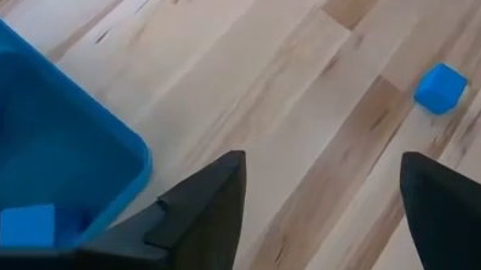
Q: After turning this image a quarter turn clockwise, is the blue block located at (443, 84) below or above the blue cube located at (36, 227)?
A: below
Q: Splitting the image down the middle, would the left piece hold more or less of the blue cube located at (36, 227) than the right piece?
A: more
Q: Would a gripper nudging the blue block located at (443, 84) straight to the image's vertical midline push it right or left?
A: left
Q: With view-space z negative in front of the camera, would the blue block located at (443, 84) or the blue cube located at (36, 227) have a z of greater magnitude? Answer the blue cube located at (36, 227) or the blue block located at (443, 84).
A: the blue block
